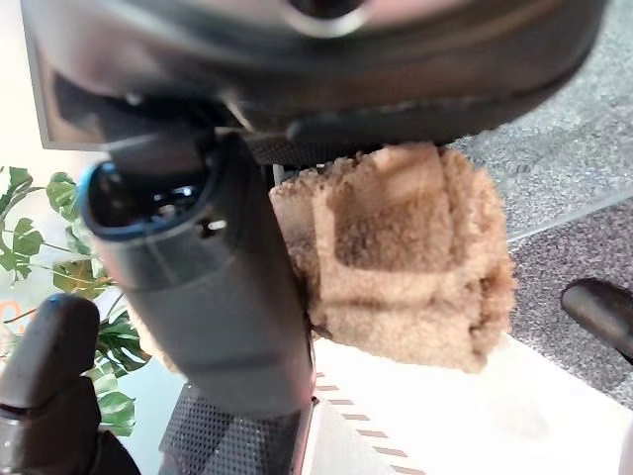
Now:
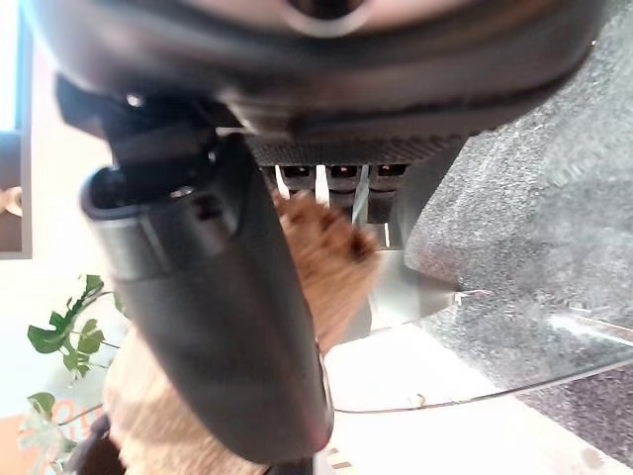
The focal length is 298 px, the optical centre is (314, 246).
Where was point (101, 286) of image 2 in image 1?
[30, 181]
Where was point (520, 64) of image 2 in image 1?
on the gripper
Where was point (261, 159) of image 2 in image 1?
on the gripper
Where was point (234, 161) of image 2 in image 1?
on the gripper
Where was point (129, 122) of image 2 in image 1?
on the gripper
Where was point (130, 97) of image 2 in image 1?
on the gripper
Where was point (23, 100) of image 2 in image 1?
out of view
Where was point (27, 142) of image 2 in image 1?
out of view
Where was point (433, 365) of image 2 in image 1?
hidden
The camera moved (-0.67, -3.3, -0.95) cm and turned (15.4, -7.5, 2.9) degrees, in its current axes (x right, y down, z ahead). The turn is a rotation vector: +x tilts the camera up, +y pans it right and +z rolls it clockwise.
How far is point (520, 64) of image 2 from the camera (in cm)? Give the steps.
In image 1: it moves with the camera, so can't triangulate
Depth by eye ≈ 4.6 cm
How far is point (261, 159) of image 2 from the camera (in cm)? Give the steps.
In image 1: it moves with the camera, so can't triangulate
Depth by eye ≈ 7.6 cm
